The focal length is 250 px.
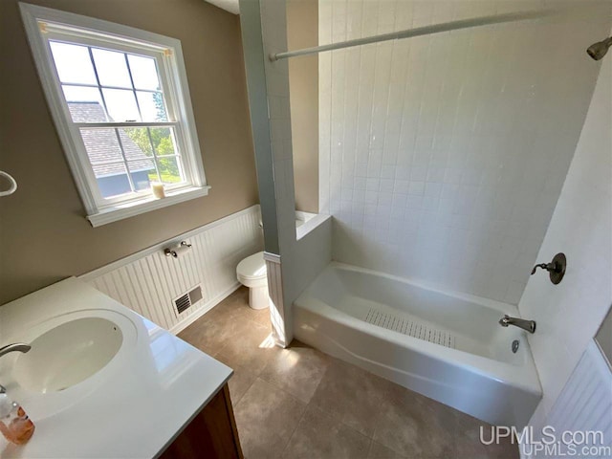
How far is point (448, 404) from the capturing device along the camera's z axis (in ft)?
4.81

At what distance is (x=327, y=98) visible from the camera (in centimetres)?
188

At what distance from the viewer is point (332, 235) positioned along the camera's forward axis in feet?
7.41

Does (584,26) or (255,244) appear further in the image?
(255,244)

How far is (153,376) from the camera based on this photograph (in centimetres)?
81

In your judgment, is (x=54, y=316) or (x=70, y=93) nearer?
(x=54, y=316)

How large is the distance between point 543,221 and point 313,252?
146 centimetres

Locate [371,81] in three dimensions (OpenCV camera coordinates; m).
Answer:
(0.44, -0.99, 1.71)

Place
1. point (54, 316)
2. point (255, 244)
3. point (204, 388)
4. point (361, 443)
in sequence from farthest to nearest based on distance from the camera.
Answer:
point (255, 244) → point (361, 443) → point (54, 316) → point (204, 388)

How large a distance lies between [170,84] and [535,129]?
7.46 ft

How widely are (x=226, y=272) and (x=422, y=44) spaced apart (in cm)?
224

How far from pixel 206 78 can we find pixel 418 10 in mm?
1472

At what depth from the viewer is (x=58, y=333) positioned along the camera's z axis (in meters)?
1.03

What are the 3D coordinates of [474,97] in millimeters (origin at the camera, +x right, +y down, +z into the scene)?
(974, -764, 1469)

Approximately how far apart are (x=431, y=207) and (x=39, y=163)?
7.37ft

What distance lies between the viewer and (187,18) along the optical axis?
1723mm

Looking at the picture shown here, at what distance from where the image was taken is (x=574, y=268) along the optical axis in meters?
1.11

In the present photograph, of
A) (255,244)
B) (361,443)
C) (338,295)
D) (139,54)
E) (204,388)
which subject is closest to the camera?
(204,388)

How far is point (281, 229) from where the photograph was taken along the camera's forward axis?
5.09 feet

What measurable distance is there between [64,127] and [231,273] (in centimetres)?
157

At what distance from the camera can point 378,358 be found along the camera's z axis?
5.24 ft

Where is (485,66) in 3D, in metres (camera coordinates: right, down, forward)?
(0.99, -0.90, 1.41)

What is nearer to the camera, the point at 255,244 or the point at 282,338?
the point at 282,338
